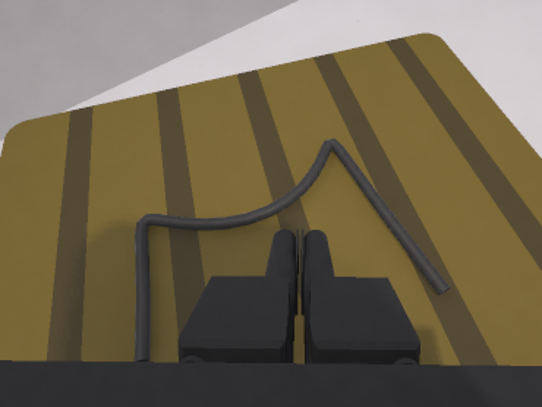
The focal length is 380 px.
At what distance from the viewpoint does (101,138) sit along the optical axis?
22.3 centimetres

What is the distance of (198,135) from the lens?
217 millimetres

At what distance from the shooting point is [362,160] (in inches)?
7.79

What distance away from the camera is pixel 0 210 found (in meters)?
0.206

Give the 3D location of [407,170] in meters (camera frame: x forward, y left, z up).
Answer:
(0.192, -0.071, 0.018)

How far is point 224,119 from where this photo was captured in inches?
8.72

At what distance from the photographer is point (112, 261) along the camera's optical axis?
0.185 m

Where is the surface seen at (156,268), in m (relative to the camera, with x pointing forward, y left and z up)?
(0.181, 0.051, -0.028)

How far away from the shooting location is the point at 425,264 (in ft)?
0.533

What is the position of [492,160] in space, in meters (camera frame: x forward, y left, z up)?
(0.190, -0.116, 0.023)

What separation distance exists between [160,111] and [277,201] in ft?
0.322

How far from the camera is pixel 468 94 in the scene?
0.698 feet

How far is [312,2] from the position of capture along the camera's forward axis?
0.904 ft
